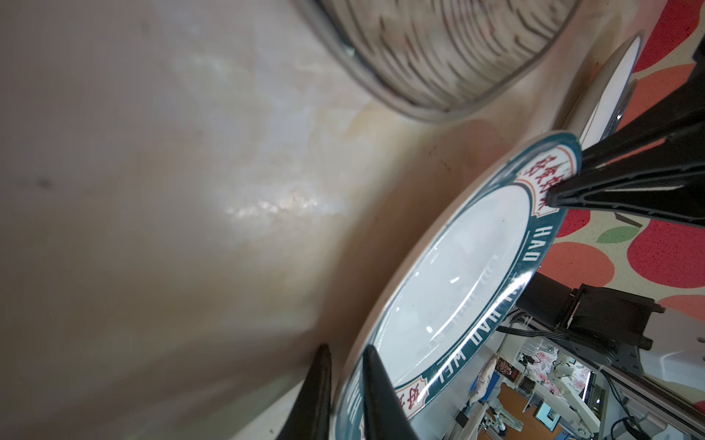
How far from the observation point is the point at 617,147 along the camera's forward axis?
0.402ft

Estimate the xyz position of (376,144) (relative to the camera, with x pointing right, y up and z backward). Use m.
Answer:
(0.008, 0.019, -0.069)

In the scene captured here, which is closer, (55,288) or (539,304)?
(55,288)

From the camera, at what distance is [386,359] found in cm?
12.3

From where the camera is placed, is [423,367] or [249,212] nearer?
[249,212]

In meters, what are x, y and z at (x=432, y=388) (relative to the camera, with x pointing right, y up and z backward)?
(0.062, -0.117, -0.178)

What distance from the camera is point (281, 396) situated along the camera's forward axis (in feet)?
0.295

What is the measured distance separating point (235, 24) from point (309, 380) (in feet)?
0.271

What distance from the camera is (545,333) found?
1.163 feet

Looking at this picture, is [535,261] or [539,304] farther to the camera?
[539,304]

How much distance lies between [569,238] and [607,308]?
0.347m

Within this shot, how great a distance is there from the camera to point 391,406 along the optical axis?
6.4 centimetres

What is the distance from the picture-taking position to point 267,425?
91 mm

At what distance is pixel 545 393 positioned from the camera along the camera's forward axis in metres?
0.976

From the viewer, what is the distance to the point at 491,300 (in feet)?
0.630

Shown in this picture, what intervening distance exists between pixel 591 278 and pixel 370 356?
0.758m

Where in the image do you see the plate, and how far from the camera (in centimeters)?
[457,285], 15.0 centimeters

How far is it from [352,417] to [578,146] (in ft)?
0.478
